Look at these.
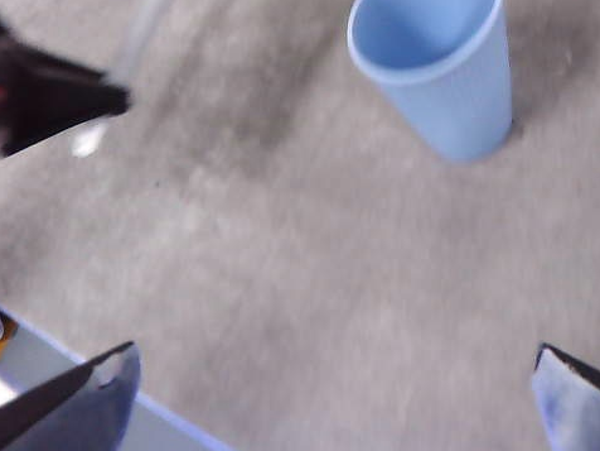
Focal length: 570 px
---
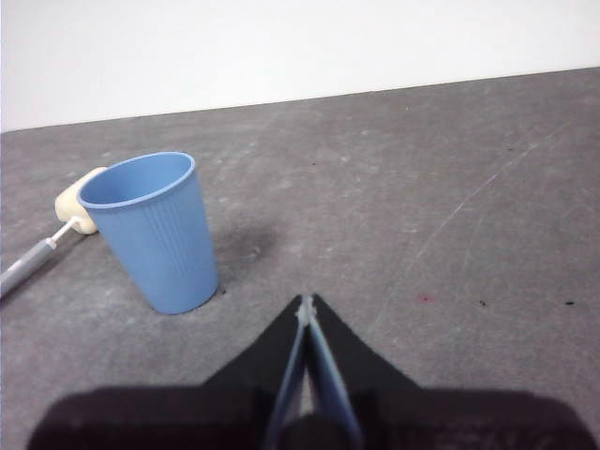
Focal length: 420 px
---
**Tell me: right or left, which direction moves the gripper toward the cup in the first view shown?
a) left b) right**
b)

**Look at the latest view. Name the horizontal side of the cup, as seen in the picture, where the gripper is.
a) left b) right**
b)

